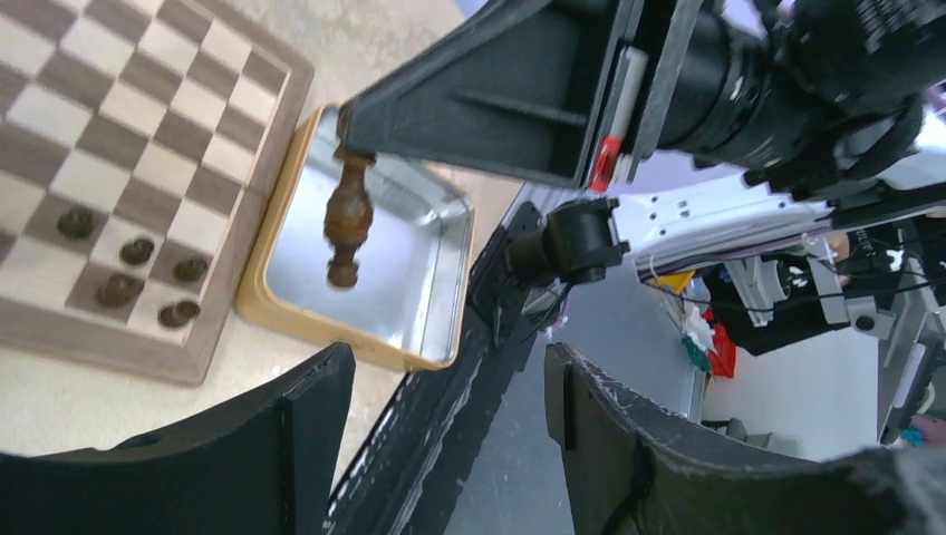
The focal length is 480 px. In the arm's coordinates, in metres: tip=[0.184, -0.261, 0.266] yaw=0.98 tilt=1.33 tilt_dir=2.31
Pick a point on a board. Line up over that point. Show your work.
Board: pixel (152, 88)
Where the gripper would land: (204, 413)
Gap right in the image ≈ -0.080 m
Gap up in the image ≈ 0.204 m
Image right, in the arm's axes = (cos(yaw), sin(yaw)) = (cos(0.98), sin(0.98)) = (0.557, 0.830)
Image up, in the arm's axes = (-sin(yaw), cos(yaw)) = (-0.830, 0.557)
Move = gap right × image right + gap up × image up = -0.080 × (0.557, 0.830) + 0.204 × (-0.830, 0.557) = (-0.214, 0.047) m
New position = tip + move = (0.184, -0.261) + (-0.214, 0.047) = (-0.030, -0.214) m
Distance to move = √((-0.214)² + 0.047²) = 0.219 m
Lined up before moving (within 0.02 m)? 0.219 ≥ 0.02, so no
